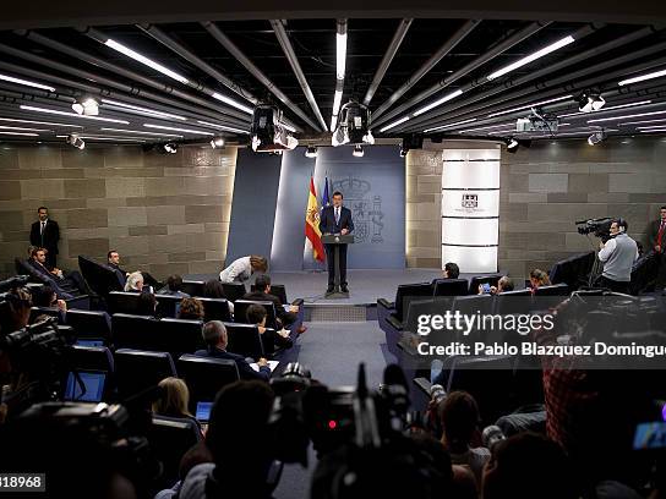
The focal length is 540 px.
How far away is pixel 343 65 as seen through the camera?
4508 mm

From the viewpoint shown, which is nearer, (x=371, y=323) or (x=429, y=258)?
(x=371, y=323)

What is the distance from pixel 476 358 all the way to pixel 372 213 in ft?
26.7

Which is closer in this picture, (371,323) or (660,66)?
(660,66)

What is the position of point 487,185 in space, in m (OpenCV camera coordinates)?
(3.27, -1.36, 11.49)

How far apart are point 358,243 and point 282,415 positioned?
10.6 metres

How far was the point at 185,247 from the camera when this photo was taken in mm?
11968

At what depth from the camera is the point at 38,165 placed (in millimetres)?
10746

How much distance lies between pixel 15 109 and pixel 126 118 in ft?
4.27

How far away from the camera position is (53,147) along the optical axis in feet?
35.5

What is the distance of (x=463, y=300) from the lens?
5197 mm

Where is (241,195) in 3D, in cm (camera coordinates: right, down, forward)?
(-202, -121, 1207)

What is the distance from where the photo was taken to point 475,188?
37.6 feet

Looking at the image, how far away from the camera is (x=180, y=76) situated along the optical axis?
4.87 m

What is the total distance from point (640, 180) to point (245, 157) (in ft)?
27.3

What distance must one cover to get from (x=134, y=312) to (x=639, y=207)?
10.0 m

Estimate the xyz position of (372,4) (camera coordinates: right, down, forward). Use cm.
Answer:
(21, -126, 280)

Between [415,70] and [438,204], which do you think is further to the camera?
[438,204]

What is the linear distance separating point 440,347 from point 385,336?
241cm

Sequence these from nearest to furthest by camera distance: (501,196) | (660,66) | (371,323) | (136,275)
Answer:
(660,66) → (136,275) → (371,323) → (501,196)

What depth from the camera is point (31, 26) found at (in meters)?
2.97

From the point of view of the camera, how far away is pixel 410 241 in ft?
39.9

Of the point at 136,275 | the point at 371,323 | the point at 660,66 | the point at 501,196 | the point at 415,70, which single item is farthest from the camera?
the point at 501,196
